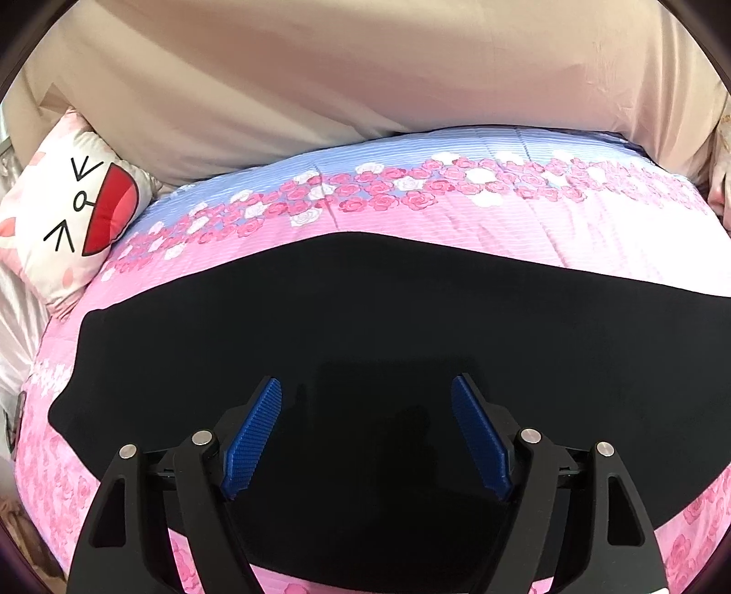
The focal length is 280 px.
| farther from camera (the spot at 354,421 vs the pink floral bed cover near 457,220) | the pink floral bed cover near 457,220 |
| the spot at 245,479 depth | 0.068 m |
| the spot at 437,185 to the spot at 230,156 straight line | 0.344 m |
